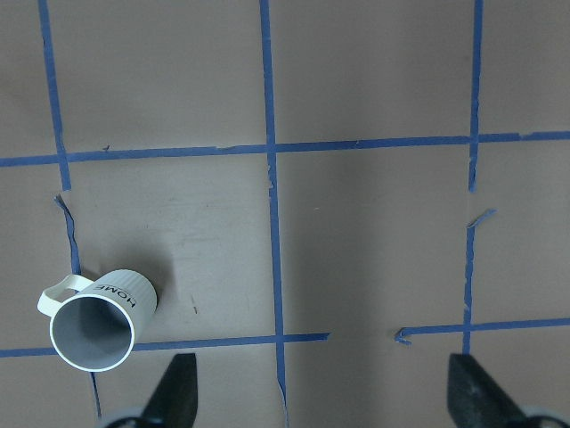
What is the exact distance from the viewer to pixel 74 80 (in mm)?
459

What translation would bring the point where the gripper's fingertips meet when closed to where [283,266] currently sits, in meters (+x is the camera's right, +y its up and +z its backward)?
(-0.017, -0.004, -0.345)

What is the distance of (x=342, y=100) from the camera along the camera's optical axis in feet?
1.55

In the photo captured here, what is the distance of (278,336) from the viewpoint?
20.46 inches

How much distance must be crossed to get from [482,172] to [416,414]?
0.33m

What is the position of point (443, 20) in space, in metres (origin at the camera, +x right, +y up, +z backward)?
(0.175, 0.219, -0.464)

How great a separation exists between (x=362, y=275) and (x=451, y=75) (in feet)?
0.84

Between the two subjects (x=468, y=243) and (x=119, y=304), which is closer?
(x=119, y=304)

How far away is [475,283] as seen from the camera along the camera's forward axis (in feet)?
1.70

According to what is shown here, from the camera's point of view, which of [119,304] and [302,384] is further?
[302,384]

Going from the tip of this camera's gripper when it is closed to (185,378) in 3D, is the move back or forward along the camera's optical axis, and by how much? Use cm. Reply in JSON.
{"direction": "back", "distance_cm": 2.9}

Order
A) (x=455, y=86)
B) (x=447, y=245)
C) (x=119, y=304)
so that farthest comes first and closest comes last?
(x=447, y=245), (x=455, y=86), (x=119, y=304)

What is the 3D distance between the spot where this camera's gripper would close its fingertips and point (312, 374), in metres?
0.40

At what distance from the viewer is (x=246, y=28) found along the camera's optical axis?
457mm

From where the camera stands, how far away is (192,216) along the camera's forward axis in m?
0.49

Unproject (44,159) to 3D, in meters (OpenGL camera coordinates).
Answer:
(-0.278, 0.065, -0.472)

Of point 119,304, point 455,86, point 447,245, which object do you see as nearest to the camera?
point 119,304

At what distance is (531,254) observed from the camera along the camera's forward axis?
0.51 metres

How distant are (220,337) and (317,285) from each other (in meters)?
0.14

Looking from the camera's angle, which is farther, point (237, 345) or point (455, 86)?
point (237, 345)

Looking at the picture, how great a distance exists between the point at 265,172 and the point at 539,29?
0.35 m

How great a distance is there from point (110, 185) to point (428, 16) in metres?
0.41

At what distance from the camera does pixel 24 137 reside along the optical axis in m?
0.47

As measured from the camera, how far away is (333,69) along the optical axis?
0.47m

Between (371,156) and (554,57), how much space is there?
0.24 metres

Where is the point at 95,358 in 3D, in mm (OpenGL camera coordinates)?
(-202, -150, -435)

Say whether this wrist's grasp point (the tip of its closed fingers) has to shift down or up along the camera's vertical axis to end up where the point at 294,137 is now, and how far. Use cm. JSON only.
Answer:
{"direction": "up", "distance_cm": 14.8}
